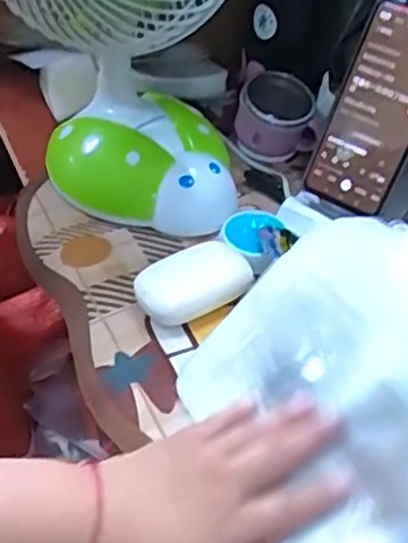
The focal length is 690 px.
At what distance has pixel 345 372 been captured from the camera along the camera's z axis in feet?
1.460

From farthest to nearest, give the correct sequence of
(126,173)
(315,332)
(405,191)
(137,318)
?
1. (405,191)
2. (126,173)
3. (137,318)
4. (315,332)

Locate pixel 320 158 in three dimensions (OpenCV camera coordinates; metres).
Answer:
(0.099, -0.095, 0.616)

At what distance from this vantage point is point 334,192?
616 mm

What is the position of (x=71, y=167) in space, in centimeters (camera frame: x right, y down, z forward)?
(-11.8, -9.1, 62.7)

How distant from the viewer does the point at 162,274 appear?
0.544 m

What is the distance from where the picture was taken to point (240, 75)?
73.7 cm

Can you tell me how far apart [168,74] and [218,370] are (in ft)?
1.157

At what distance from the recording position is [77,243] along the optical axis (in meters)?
0.596

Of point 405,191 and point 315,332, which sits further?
point 405,191

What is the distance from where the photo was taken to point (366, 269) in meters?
0.461

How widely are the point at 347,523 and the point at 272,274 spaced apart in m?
0.170

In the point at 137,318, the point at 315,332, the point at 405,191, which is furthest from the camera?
the point at 405,191

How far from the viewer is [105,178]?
0.609 m

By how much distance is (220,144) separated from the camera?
650 mm

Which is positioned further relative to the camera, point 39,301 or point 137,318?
point 39,301

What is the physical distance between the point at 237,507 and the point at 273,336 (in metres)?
0.120

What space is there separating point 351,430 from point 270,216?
9.04 inches

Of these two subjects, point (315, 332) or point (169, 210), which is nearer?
point (315, 332)

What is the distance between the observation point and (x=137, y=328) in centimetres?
52.6

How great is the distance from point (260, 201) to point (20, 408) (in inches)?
11.73

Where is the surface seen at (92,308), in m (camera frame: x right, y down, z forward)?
(-0.088, 0.029, 0.541)

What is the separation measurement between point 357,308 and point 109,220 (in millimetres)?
246
